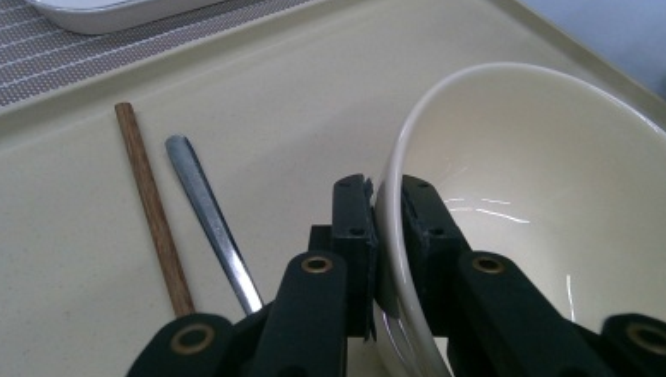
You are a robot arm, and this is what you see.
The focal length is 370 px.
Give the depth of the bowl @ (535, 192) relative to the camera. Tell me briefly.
5.7 inches from the camera.
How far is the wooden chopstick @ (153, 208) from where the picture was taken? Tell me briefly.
Approximately 5.8 inches.
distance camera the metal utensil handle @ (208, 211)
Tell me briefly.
That's 5.9 inches.
